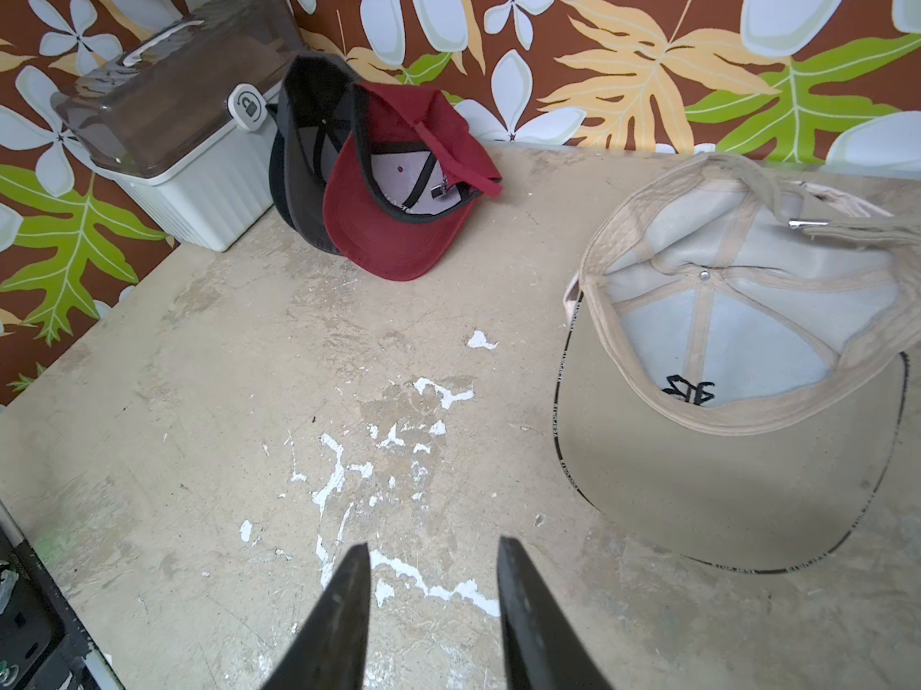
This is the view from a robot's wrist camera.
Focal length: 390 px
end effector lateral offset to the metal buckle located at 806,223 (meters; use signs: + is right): 0.265
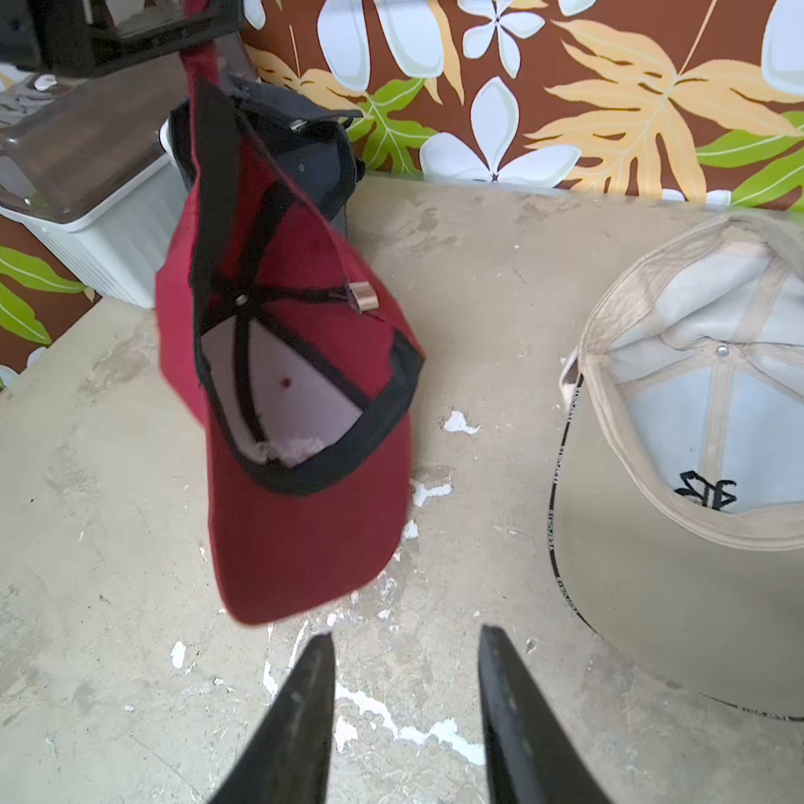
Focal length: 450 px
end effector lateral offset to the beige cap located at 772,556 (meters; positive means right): 0.197
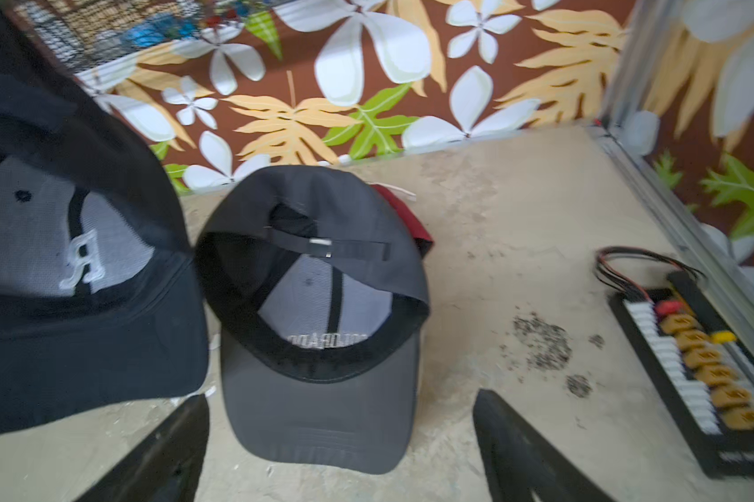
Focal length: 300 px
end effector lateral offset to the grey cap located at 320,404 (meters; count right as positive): -0.018
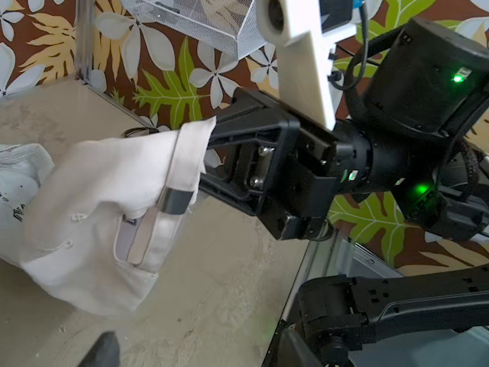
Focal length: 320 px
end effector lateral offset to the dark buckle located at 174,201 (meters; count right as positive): -0.015
